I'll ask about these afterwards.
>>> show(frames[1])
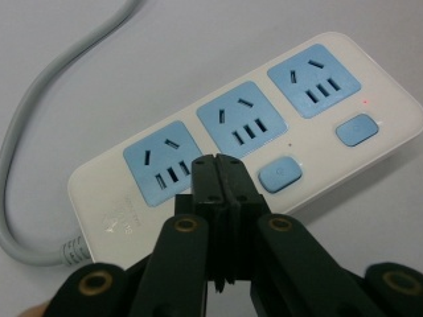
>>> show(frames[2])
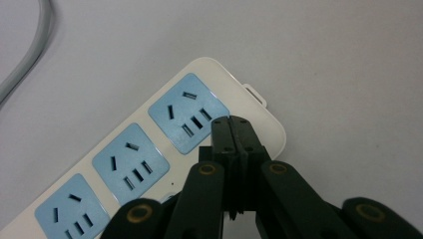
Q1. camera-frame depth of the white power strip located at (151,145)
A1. The depth is 11.7 centimeters.

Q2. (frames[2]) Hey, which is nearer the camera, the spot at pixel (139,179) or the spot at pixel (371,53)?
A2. The spot at pixel (139,179) sits closer.

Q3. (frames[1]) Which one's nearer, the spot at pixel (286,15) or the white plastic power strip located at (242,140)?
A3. I'd say the white plastic power strip located at (242,140).

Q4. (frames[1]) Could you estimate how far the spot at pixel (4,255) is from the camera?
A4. The depth is 15.5 centimeters.

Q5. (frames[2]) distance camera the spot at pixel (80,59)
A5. 16.9 centimeters, roughly.

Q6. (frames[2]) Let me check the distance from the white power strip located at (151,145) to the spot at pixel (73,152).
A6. That's roughly 7.7 centimeters.

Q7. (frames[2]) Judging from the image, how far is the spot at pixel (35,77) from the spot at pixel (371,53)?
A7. The distance is about 24.7 centimeters.

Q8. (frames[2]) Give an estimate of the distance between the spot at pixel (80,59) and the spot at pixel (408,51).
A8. It comes to 23.0 centimeters.

